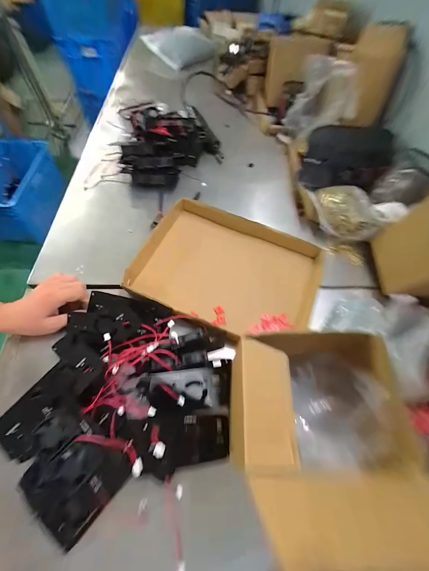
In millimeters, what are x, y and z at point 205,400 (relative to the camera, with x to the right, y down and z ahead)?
(-12, 162, 342)

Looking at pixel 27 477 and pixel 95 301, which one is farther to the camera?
pixel 95 301

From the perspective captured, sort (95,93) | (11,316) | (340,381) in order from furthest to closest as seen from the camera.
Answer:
(95,93) > (11,316) > (340,381)

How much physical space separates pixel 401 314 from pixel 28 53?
93.15 inches

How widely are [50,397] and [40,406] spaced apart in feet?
0.05

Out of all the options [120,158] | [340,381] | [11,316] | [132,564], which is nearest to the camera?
[340,381]

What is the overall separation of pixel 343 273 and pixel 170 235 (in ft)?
1.32

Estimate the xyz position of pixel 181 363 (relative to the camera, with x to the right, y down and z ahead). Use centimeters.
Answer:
(-4.6, 11.1, 34.4)

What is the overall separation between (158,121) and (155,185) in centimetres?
21.4

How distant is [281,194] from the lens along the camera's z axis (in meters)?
0.62

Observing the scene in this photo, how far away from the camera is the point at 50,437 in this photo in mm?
279

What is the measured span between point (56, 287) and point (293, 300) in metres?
0.44

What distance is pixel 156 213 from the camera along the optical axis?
0.54 m

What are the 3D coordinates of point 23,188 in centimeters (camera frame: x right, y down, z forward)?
(-107.6, -54.6, 136.9)

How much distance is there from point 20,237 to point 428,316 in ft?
5.80

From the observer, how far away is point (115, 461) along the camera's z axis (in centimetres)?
28.2

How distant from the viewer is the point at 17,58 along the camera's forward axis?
156.0cm

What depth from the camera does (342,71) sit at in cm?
53.1

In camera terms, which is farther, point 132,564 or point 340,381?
point 132,564

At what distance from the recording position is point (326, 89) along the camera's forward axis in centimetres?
58.4

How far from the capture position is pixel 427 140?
25.04 inches

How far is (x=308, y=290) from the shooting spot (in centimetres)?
50.1
